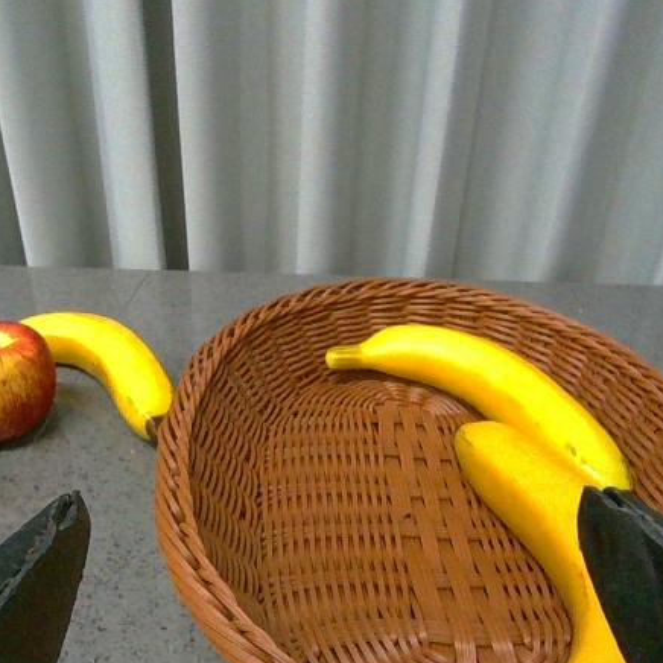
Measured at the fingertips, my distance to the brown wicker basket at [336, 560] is 196 millimeters.
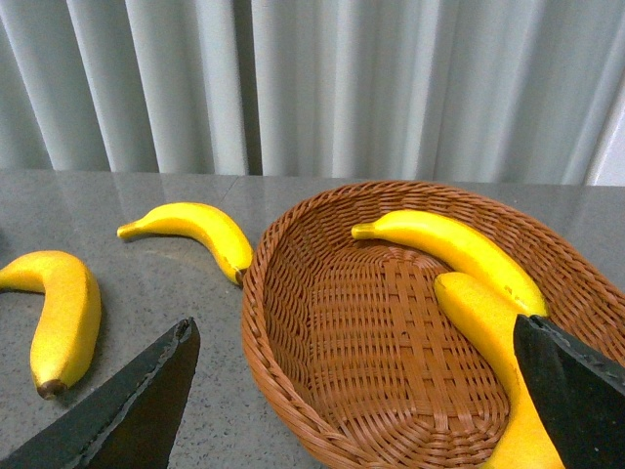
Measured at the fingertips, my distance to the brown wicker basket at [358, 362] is 196 millimeters.
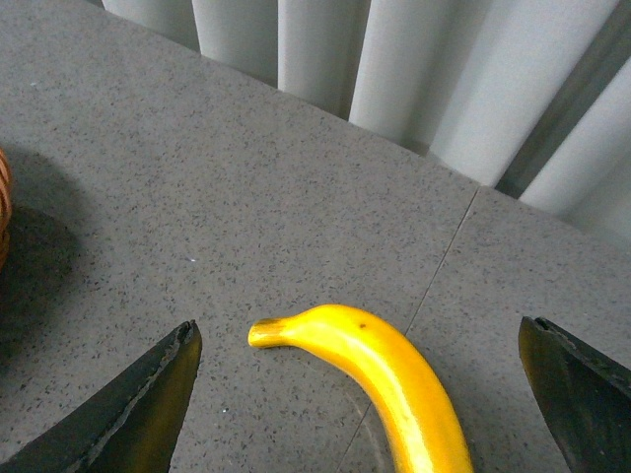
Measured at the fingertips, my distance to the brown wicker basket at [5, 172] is 246 millimeters.
